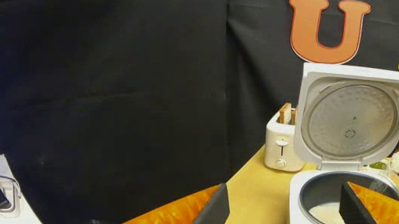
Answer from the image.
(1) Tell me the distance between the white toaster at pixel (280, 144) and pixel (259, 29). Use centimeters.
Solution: About 52.2cm
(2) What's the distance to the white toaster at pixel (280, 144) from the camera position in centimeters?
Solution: About 65.0cm
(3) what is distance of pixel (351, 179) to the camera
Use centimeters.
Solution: About 41.6cm
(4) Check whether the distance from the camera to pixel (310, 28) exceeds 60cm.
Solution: Yes
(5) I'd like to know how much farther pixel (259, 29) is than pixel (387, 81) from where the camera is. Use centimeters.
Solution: About 56.7cm
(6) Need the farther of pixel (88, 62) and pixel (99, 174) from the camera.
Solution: Pixel (99, 174)
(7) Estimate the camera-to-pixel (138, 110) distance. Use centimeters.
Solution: About 81.0cm
